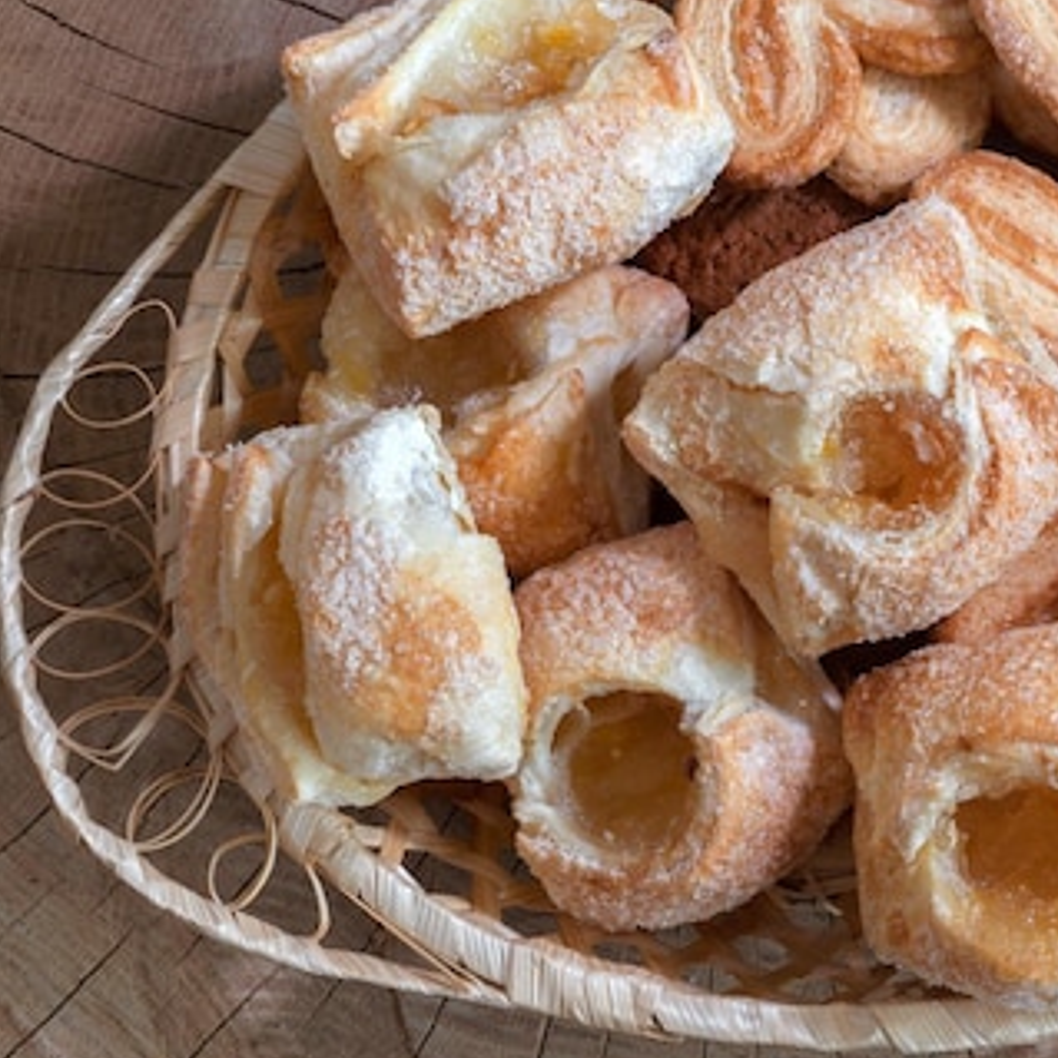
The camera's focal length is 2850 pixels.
What distance is the spot at pixel (24,253) from the camera at (mm)? Reply in plain English.
The spot at pixel (24,253) has a depth from the camera of 612 millimetres.
Where along the depth axis is the golden brown pastry @ (867,432), counting from the camera (mm)? Reply in plain English.
From the viewpoint of this photo, the golden brown pastry @ (867,432) is 532 millimetres away.
Tell me the distance from the viewpoint to the wicker basket @ (800,930). I need it in mm. Reply in plain English.
Seen from the camera, the wicker basket @ (800,930) lies at a depth of 580 millimetres.
Tell me if the spot at pixel (840,343) is beyond 700 millimetres from the camera. True or false?
False.
Report the depth value at the spot at pixel (807,542). I need it in mm. Reply in plain English.
From the look of it, the spot at pixel (807,542) is 519 millimetres from the camera.
